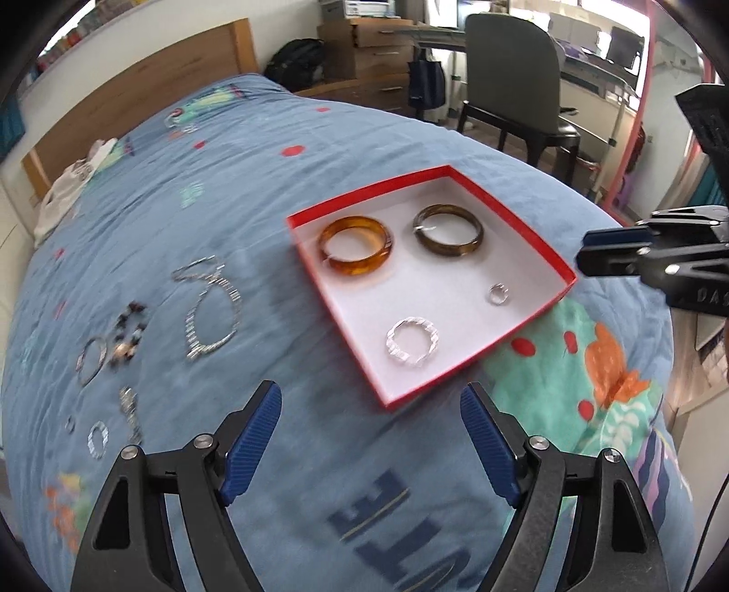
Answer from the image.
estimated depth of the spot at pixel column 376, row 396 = 7.7 inches
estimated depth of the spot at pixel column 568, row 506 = 4.6 inches
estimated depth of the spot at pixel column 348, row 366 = 8.2 inches
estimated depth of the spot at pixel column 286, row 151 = 17.4 inches
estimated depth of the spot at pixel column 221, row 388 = 7.9 inches
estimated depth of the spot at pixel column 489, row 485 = 6.1 inches
